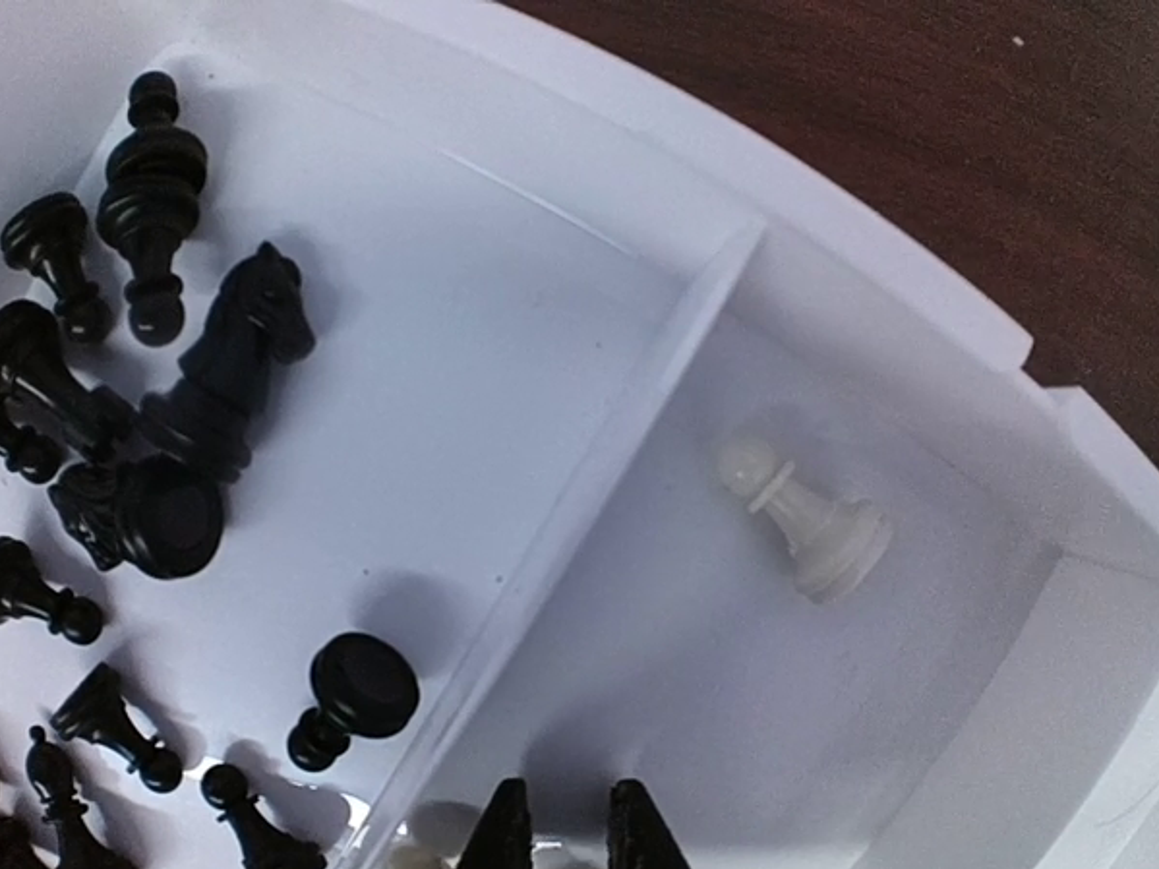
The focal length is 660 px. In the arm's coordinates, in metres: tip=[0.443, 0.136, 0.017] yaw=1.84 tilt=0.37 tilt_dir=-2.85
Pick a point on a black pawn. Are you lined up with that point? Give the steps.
Black pawn: at (366, 688)
Where the gripper would land: (569, 806)
Error right in the picture ≈ -0.026 m
Error up in the picture ≈ 0.025 m
Picture right, in the arm's axes = (cos(yaw), sin(yaw)) = (cos(1.84), sin(1.84)) = (-0.266, 0.964)
Picture up, in the arm's axes = (-sin(yaw), cos(yaw)) = (-0.964, -0.266)
Move = error right × picture right + error up × picture up = -0.026 × (-0.266, 0.964) + 0.025 × (-0.964, -0.266) = (-0.017, -0.032) m
Goal = tip + move = (0.443, 0.136) + (-0.017, -0.032) = (0.426, 0.104) m
Distance to move = √((-0.017)² + (-0.032)²) = 0.036 m
Lined up (within 0.02 m)? 0.036 ≥ 0.02, so no
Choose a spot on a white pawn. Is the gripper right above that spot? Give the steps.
White pawn: at (840, 540)
Where the gripper would land: (569, 806)
Error right in the picture ≈ 0.036 m
Error up in the picture ≈ 0.044 m
Picture right, in the arm's axes = (cos(yaw), sin(yaw)) = (cos(1.84), sin(1.84)) = (-0.266, 0.964)
Picture up, in the arm's axes = (-sin(yaw), cos(yaw)) = (-0.964, -0.266)
Move = error right × picture right + error up × picture up = 0.036 × (-0.266, 0.964) + 0.044 × (-0.964, -0.266) = (-0.052, 0.023) m
Goal = tip + move = (0.443, 0.136) + (-0.052, 0.023) = (0.391, 0.159) m
Distance to move = √((-0.052)² + 0.023²) = 0.057 m
Lined up (within 0.02 m)? 0.057 ≥ 0.02, so no
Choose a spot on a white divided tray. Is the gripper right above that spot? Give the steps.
White divided tray: at (531, 233)
Where the gripper would land: (569, 806)
Error right in the picture ≈ -0.003 m
Error up in the picture ≈ 0.086 m
Picture right, in the arm's axes = (cos(yaw), sin(yaw)) = (cos(1.84), sin(1.84)) = (-0.266, 0.964)
Picture up, in the arm's axes = (-sin(yaw), cos(yaw)) = (-0.964, -0.266)
Move = error right × picture right + error up × picture up = -0.003 × (-0.266, 0.964) + 0.086 × (-0.964, -0.266) = (-0.082, -0.026) m
Goal = tip + move = (0.443, 0.136) + (-0.082, -0.026) = (0.361, 0.110) m
Distance to move = √((-0.082)² + (-0.026)²) = 0.086 m
Lined up (within 0.02 m)? 0.086 ≥ 0.02, so no
